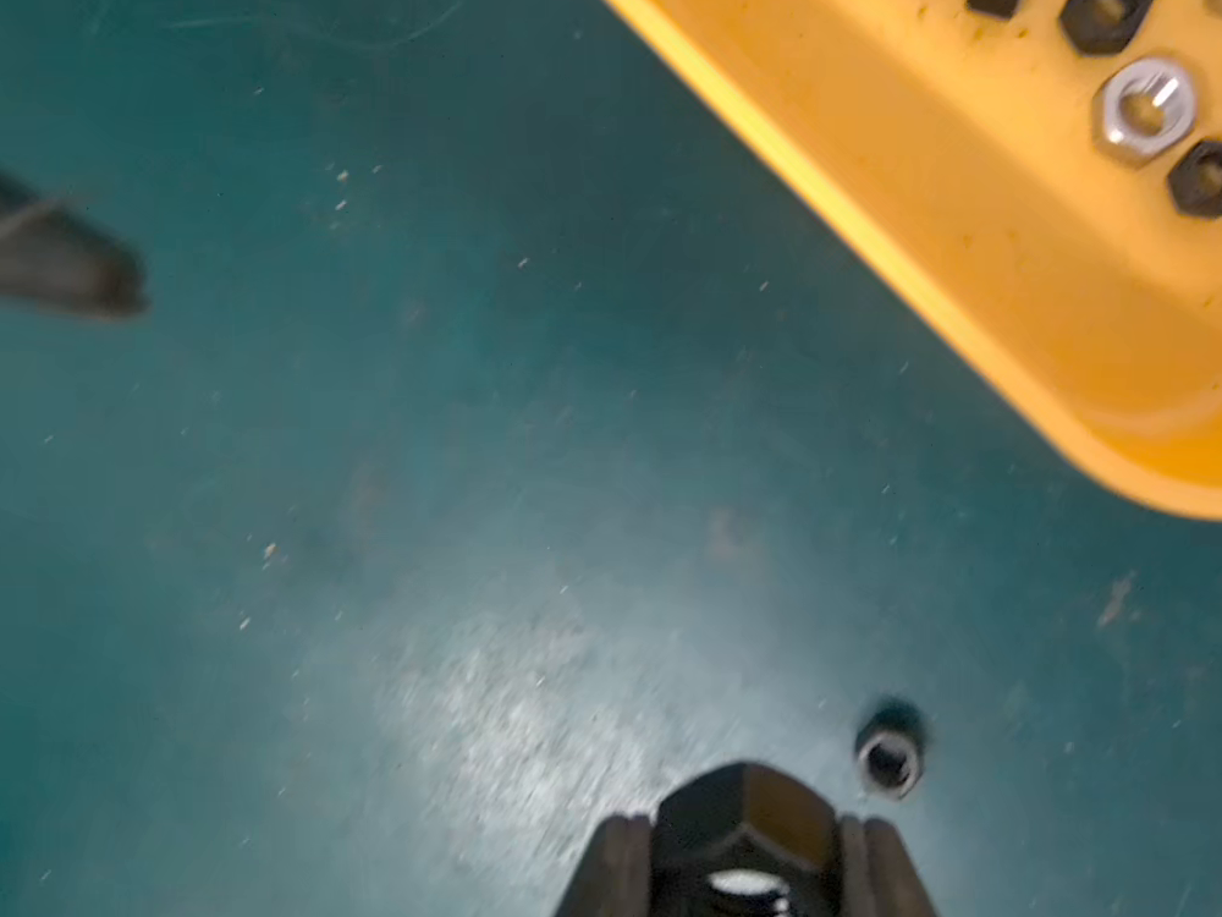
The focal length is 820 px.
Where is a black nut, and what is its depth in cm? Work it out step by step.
Pixel: (746, 834)
Edges: (652, 881), (836, 885)
Size in the image = sqrt((836 - 652)**2 + (885 - 881)**2) = 184 px
Actual size ~ 1.9 cm
Distance from the camera = focal length * actual size / size in the image = 820 * 1.9 / 184 = 8.5 cm
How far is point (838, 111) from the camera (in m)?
0.25
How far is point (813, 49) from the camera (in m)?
0.25
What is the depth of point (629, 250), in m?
0.26
